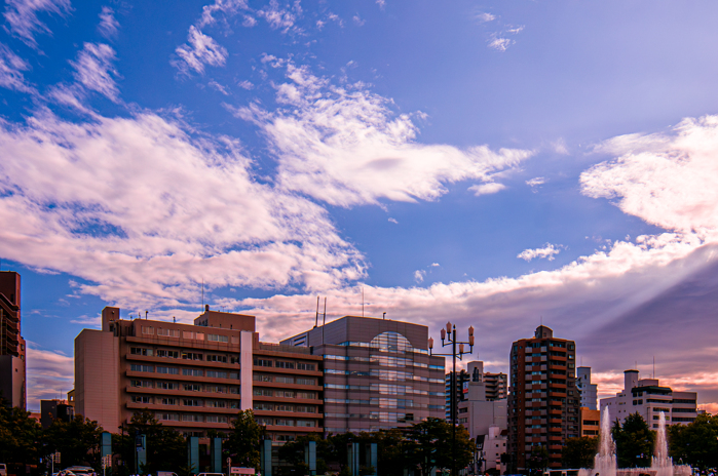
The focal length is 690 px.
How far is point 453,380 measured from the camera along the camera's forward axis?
43.7m

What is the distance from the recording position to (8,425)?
266 feet

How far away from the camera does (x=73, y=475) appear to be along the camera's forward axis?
6394 cm

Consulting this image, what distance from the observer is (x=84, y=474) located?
7064 centimetres

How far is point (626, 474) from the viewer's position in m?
67.1
